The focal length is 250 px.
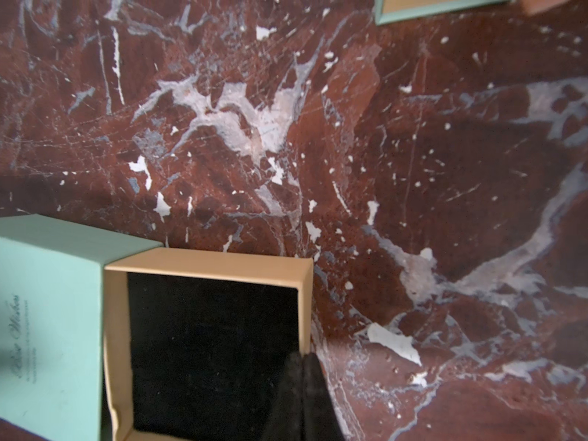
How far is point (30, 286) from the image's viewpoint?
11.6 centimetres

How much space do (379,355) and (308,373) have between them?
5.4 centimetres

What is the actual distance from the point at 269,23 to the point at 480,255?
0.132 meters

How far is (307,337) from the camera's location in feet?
0.346

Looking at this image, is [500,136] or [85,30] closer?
[500,136]

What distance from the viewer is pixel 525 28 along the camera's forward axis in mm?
91

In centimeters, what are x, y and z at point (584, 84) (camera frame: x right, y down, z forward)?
(10.8, -4.7, 8.9)

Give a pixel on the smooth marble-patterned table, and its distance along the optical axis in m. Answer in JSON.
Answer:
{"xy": [413, 153], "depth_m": 0.105}

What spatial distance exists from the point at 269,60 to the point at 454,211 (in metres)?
0.103

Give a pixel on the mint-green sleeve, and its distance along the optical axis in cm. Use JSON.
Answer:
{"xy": [32, 297], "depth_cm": 11.6}

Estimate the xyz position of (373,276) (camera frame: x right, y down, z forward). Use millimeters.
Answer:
(37, 24, 114)

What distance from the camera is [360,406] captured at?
123mm

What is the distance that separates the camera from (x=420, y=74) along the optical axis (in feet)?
0.331

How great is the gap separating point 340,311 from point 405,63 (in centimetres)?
10.6

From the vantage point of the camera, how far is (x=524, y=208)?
0.321 ft

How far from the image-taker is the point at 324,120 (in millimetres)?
111

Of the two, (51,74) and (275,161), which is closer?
(275,161)

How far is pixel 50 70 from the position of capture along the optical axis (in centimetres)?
14.2

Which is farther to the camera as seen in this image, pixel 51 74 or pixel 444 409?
pixel 51 74

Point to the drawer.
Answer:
(203, 262)
